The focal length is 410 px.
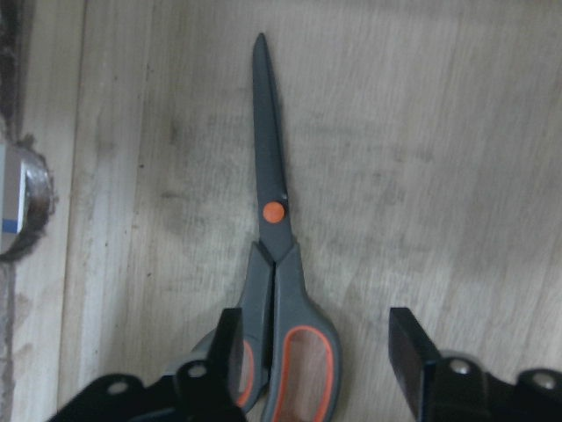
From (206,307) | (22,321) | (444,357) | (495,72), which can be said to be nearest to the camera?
(444,357)

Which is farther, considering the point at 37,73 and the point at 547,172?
the point at 547,172

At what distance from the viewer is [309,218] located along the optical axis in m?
0.19

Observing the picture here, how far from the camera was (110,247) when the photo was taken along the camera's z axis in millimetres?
182

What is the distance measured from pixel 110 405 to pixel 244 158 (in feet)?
0.39

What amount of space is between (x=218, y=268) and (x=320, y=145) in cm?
7.7

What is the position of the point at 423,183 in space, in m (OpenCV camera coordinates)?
(0.062, -0.012, 0.182)

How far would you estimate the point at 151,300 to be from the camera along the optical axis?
7.97 inches

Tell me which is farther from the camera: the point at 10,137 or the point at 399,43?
the point at 399,43

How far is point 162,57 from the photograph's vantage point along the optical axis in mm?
186

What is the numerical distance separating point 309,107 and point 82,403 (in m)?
0.14

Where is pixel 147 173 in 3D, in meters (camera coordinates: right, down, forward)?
(-0.065, -0.017, 0.194)

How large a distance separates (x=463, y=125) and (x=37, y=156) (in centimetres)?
16.9

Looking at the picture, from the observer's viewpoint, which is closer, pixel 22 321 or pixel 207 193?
pixel 22 321

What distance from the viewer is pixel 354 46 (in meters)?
0.18

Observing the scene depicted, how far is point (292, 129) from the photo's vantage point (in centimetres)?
18.5

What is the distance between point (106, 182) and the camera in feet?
0.57

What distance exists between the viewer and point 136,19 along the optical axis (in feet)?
0.57

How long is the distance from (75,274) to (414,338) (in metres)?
0.13

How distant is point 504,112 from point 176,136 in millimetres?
147

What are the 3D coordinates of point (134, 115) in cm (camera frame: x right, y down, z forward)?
(-6.8, -4.3, 18.3)

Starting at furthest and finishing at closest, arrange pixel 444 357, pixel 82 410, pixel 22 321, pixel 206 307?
pixel 206 307 > pixel 22 321 > pixel 444 357 > pixel 82 410

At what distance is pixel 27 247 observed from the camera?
14.5 cm
